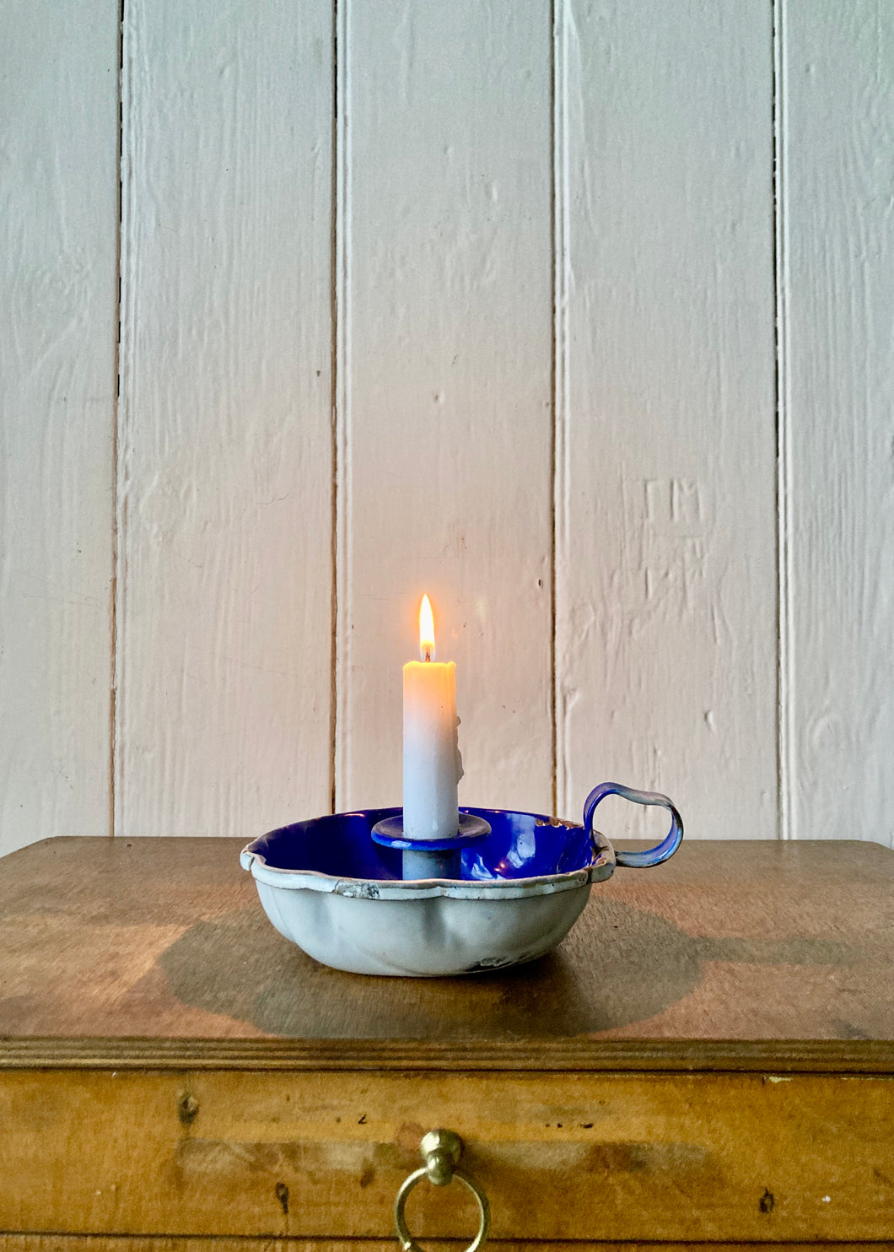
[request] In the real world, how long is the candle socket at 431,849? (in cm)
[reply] 4.8 cm
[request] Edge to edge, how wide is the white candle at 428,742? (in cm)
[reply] 2.2 cm
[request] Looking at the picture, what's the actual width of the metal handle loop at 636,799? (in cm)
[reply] 4.4 cm
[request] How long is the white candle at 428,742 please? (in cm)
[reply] 10.2 cm
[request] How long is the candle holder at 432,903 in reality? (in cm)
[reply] 15.9 cm
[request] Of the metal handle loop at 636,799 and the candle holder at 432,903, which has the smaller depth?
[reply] the candle holder
